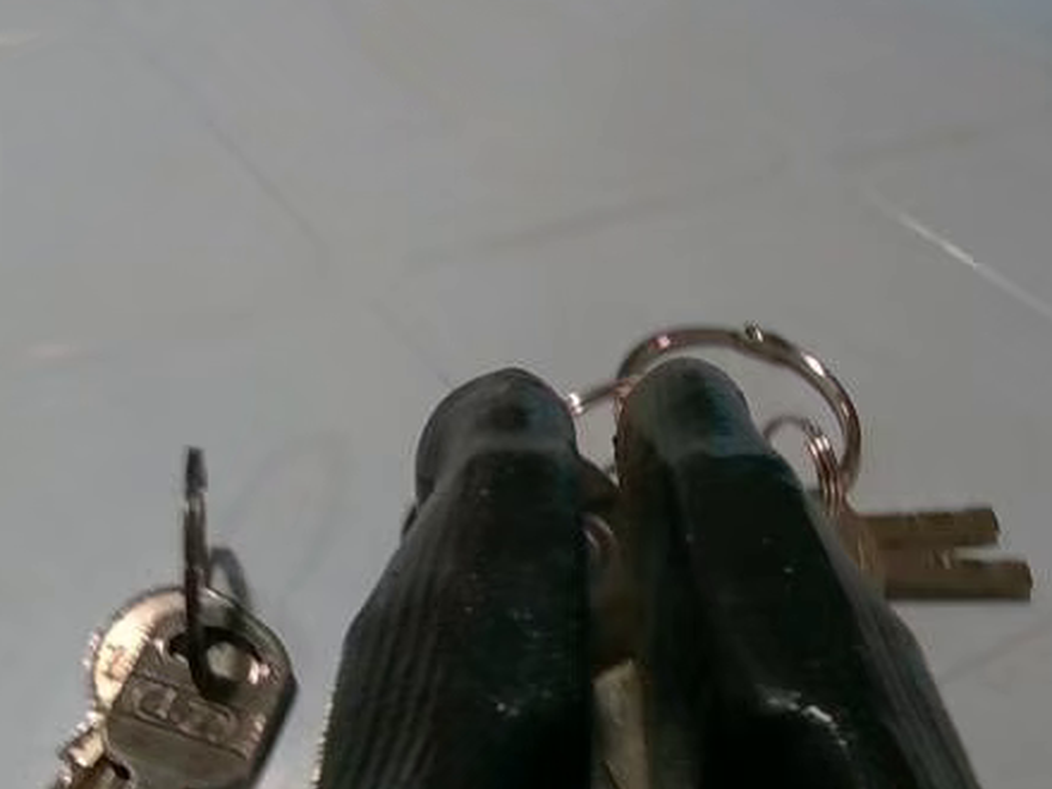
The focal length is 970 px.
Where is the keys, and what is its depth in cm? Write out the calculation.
Position in the image: (168, 701)
Edges: (91, 707), (256, 783)
Size in pixels = sqrt((256 - 91)^2 + (783 - 707)^2) = 182 px
Real size ≈ 2.1 cm
Distance = focal length * real size / size in pixels = 970 * 2.1 / 182 = 11.2 cm
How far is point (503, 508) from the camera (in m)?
0.07
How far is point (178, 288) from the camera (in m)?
0.17
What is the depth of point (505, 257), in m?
0.18
